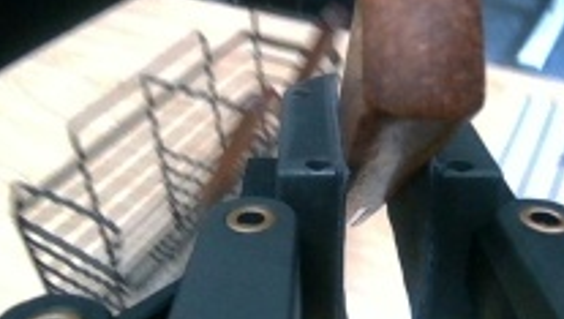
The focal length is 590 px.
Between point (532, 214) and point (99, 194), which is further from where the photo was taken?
point (99, 194)

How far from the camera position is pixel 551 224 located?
0.071 metres

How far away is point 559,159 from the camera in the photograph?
48.2 cm

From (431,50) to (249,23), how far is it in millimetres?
666

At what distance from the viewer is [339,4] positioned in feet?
5.457

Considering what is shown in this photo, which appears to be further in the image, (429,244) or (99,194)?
(99,194)

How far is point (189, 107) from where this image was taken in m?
0.576

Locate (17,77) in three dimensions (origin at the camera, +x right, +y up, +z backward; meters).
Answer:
(-0.285, 0.089, -0.644)

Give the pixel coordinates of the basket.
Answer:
(148, 143)

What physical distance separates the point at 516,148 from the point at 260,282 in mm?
478

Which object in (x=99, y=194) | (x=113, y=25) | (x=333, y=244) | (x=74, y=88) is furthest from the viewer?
(x=113, y=25)

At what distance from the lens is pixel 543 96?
0.548m

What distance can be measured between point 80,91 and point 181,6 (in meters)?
0.201

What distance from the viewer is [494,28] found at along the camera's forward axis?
1.819m

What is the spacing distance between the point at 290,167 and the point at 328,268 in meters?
0.015

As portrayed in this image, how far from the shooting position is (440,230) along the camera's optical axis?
78 millimetres

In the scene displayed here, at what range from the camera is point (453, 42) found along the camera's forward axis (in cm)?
6.1

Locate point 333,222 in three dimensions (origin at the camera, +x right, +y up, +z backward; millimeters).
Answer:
(7, -8, -79)
